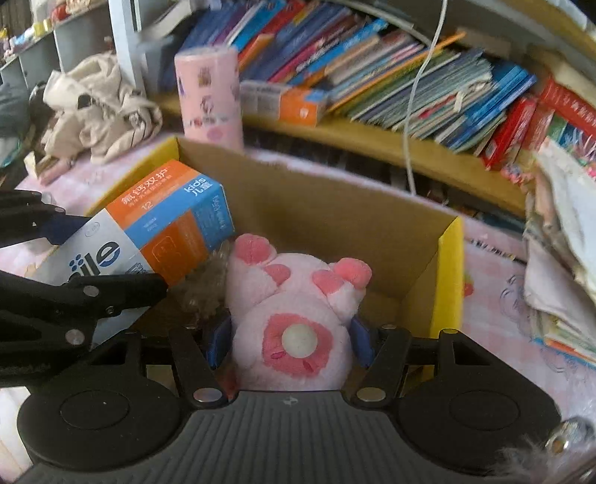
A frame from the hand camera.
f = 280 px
[INFO] range to the spot at (298, 60): 35.5 cm
[INFO] the spot at (355, 324) depth estimate: 11.3 cm
[INFO] farther item, the spot at (156, 235) vs the spot at (89, 113): The spot at (89, 113)
